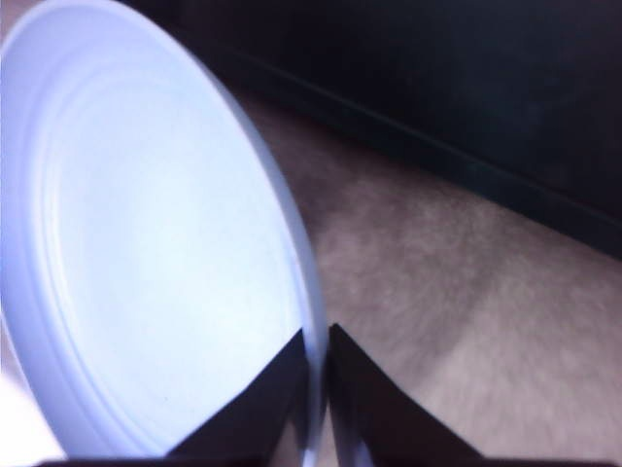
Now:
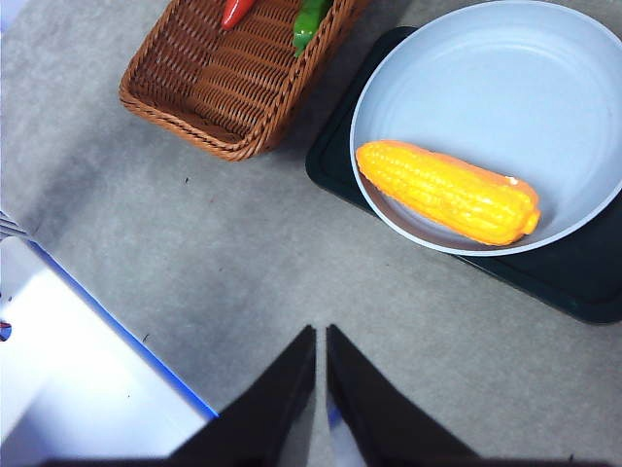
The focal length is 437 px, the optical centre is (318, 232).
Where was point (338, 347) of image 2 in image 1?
on the gripper
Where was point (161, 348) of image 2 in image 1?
out of view
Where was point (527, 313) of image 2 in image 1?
[555, 271]
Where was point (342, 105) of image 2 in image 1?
out of view
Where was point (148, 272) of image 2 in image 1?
out of view
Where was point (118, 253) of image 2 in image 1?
out of view
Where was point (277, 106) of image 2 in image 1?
out of view
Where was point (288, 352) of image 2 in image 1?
on the gripper
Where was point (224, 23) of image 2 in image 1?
out of view
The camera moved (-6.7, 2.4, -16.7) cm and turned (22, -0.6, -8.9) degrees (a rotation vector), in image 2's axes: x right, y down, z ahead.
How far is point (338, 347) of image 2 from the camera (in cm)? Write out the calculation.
Match in image 1: it moves with the camera, so can't triangulate
Depth by eye ≈ 10.2 cm
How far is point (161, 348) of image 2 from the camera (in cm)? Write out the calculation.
Match in image 1: out of view, so can't triangulate
Depth by eye ≈ 39.7 cm
